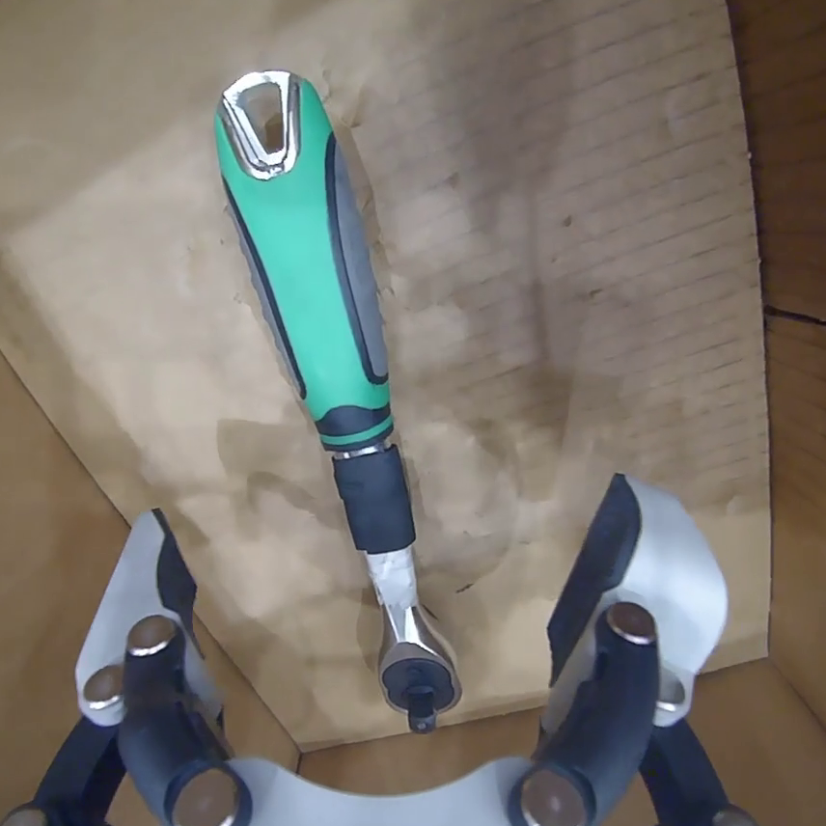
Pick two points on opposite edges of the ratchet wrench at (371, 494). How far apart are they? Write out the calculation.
Actual size ≈ 20.9 cm
Opposite edges: (257, 72), (434, 724)
Size in the image = √((434 − 257)² + (724 − 72)²) = 676 px
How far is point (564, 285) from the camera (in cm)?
12.7
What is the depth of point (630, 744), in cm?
6.5
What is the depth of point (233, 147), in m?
0.101
